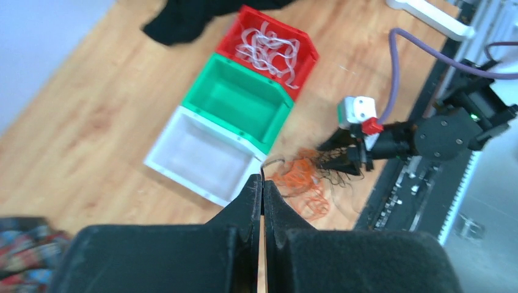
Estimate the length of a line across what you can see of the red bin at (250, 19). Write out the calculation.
True size ≈ 17.9 cm
Edges: (232, 25), (309, 72)
Size in the image = √((309 - 232)² + (72 - 25)²) = 90 px
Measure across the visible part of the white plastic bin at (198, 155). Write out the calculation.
True size ≈ 11.9 cm
Edges: (189, 188), (222, 128)
Size in the image = √((222 - 189)² + (188 - 128)²) = 68 px
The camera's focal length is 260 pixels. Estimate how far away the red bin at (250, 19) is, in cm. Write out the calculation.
Distance from the camera = focal length · true size / size in the image = 260 · 17.9 / 90 = 51.7 cm
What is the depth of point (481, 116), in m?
0.346
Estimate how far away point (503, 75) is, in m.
0.317
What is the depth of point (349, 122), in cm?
35.4
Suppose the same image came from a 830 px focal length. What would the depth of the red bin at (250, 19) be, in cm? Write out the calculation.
Distance from the camera = focal length · true size / size in the image = 830 · 17.9 / 90 = 165.1 cm
